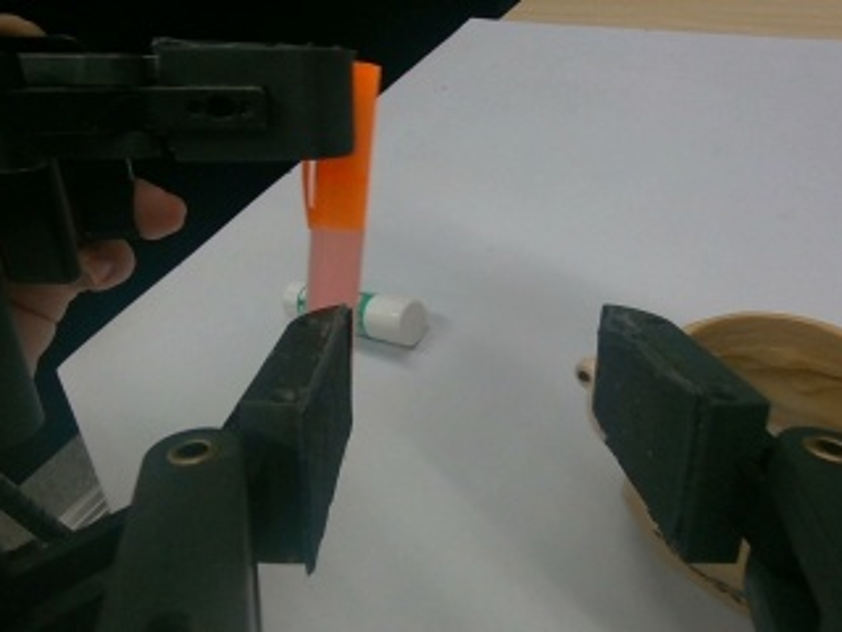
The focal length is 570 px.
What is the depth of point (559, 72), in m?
0.438
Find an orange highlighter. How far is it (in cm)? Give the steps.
Position in the image: (335, 177)
Endpoints: (304, 183), (367, 189)
Size in pixels = sqrt((367 - 304)^2 + (189 - 183)^2) = 63 px
Physical size ≈ 1.5 cm
Depth = focal length * physical size / size in pixels = 570 * 1.5 / 63 = 13.6 cm
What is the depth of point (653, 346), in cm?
8.6
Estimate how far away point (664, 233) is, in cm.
29.8
